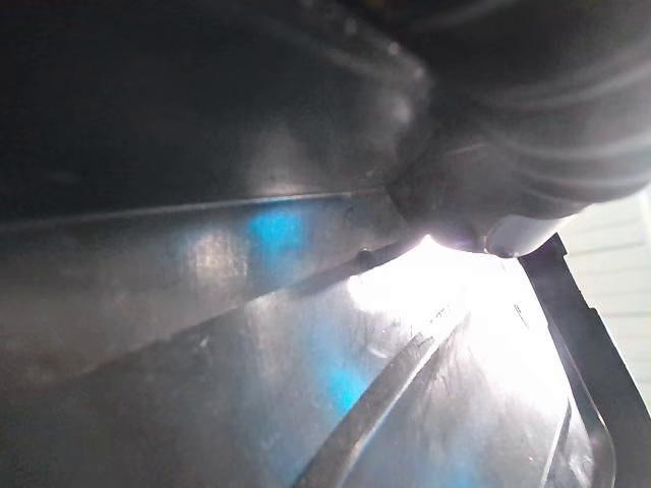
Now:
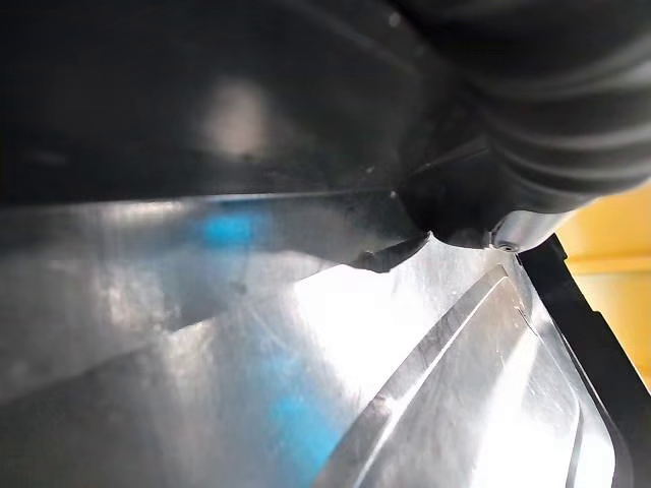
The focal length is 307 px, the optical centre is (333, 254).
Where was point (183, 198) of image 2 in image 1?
moved
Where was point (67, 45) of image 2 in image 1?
on the gripper
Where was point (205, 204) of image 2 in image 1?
moved
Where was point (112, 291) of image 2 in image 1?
moved
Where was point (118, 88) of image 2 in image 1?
on the gripper
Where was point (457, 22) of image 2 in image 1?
on the gripper
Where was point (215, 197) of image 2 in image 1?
moved
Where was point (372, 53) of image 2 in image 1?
on the gripper
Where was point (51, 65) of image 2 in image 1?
on the gripper
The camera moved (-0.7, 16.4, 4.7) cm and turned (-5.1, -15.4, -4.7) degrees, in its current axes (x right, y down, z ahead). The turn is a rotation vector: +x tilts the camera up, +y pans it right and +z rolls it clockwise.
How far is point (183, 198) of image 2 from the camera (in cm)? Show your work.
Match in image 1: it moved, so can't triangulate
Depth by eye ~ 7.3 cm
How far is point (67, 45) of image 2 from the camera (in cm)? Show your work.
Match in image 1: it moves with the camera, so can't triangulate
Depth by eye ~ 3.8 cm
